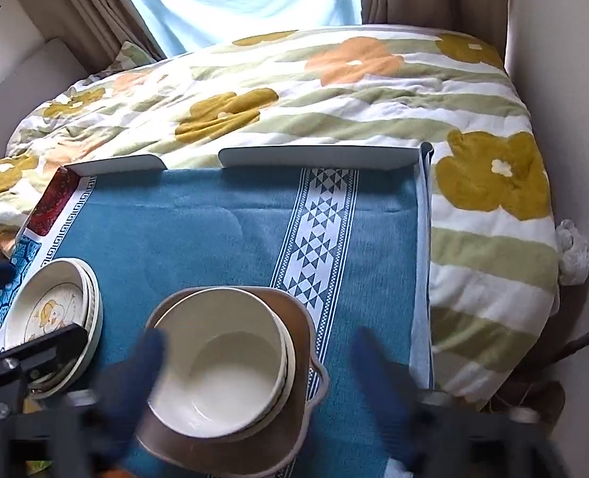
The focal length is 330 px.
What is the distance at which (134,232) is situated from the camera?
415 millimetres

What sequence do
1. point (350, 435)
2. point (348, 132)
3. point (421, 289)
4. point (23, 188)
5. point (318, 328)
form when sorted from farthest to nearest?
point (23, 188) > point (348, 132) > point (318, 328) > point (421, 289) > point (350, 435)

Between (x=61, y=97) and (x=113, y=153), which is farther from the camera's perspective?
(x=61, y=97)

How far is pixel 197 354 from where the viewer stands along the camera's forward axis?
25.7 centimetres

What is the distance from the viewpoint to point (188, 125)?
0.859 metres

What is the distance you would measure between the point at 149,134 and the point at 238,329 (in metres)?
0.833

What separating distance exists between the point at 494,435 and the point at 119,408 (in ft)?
0.323

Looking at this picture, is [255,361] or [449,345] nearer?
[255,361]

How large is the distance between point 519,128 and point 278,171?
58.0cm

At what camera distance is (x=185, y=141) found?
0.822 meters

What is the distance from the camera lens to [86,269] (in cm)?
34.7

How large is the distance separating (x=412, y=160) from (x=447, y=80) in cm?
58.1

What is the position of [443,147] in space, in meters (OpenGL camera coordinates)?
(0.308, 0.186, -0.608)

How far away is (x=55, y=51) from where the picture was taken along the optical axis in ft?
3.953

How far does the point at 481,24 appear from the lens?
863 mm

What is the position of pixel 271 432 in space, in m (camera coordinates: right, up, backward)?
(-0.012, -0.125, -0.186)

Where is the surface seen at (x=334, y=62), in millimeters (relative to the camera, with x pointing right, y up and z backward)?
(132, 523, -875)

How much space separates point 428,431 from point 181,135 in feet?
2.983

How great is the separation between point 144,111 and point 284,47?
537 millimetres

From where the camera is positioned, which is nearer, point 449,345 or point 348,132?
point 449,345

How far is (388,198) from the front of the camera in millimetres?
352

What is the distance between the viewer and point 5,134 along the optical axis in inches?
39.85

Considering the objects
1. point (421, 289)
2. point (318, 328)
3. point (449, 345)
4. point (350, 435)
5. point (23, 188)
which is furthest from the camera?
point (23, 188)
